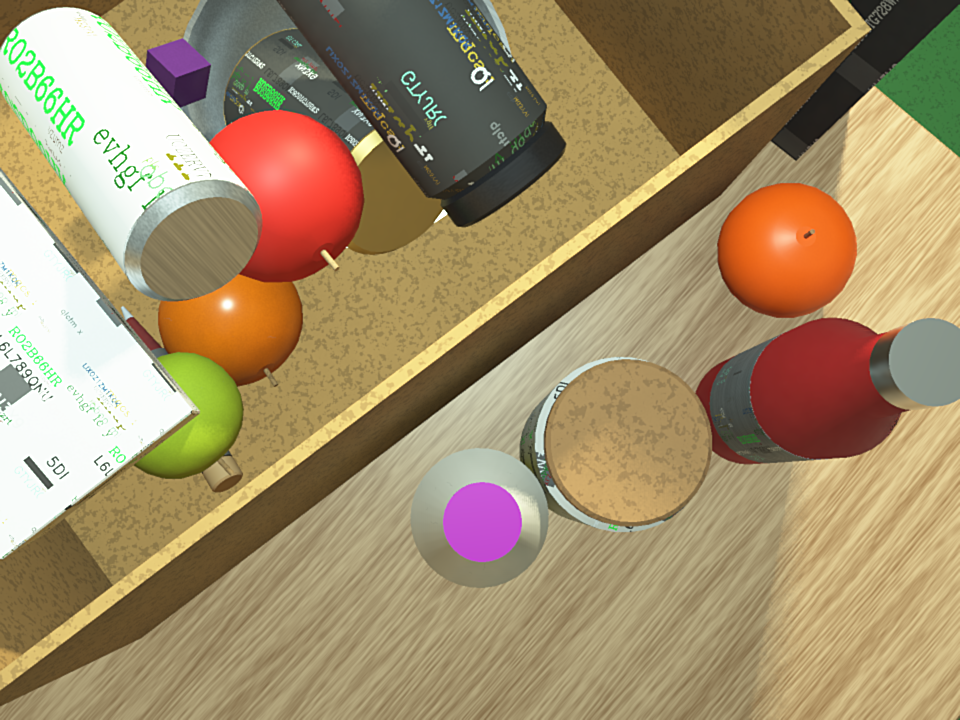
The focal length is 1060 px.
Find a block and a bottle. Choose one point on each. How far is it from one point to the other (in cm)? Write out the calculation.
Block: pixel (179, 71), depth ≈ 51.3 cm
Bottle: pixel (827, 389), depth ≈ 41.0 cm
Gap in the image plane ≈ 31.9 cm
Depth gap = 51.3 - 41.0 = 10.3 cm
Total distance = √(gap in the image plane² + depth gap²) = √(31.9² + 10.3²) = 33.5 cm
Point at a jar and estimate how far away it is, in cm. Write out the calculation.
Position in the image: (437, 96)
Edges: (368, 119), (491, 26)
Span in the image = √((491 - 368)² + (119 - 26)²) = 154 px
Physical span ≈ 6.3 cm
Depth = focal length × physical span / span in the image = 1060 × 6.3 / 154 = 43.4 cm
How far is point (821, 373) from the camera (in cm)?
41.3
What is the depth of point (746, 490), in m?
0.579
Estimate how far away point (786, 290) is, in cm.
53.6
